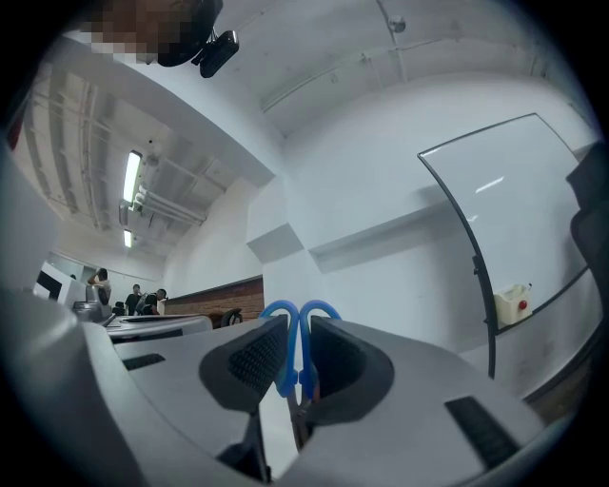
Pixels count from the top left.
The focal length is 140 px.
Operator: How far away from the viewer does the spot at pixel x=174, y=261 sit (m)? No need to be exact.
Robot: 3.3m
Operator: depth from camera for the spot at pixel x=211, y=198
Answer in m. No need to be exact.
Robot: 2.5m
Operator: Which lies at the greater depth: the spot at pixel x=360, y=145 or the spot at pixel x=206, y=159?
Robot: the spot at pixel x=206, y=159
